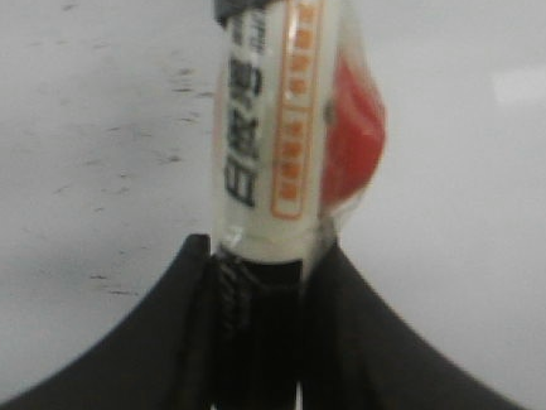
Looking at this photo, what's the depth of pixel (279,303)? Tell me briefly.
The camera sees pixel (279,303) at a depth of 0.099 m.

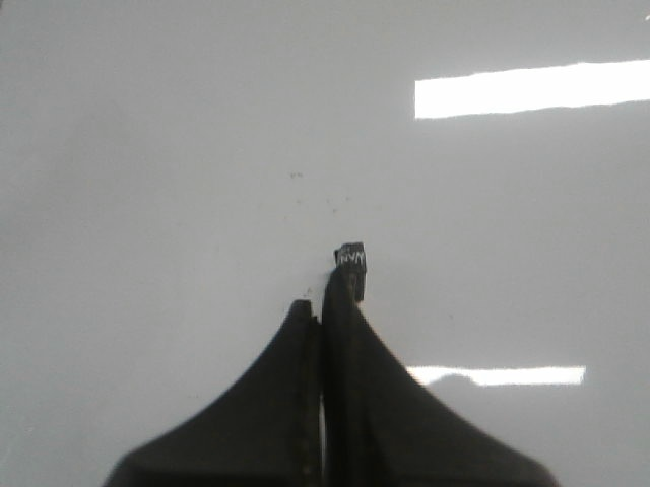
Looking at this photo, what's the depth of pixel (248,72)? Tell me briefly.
The camera sees pixel (248,72) at a depth of 0.426 m.

